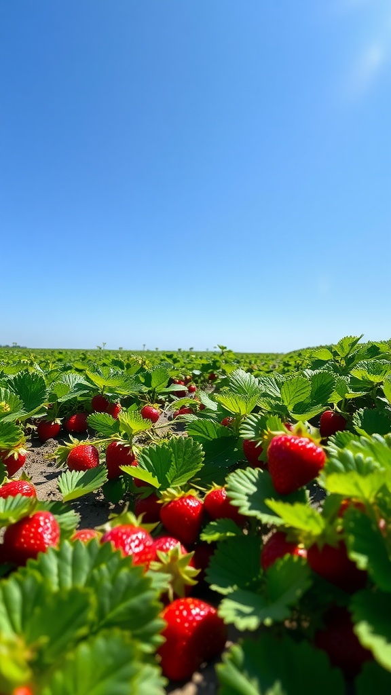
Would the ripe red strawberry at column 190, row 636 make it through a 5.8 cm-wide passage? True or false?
true
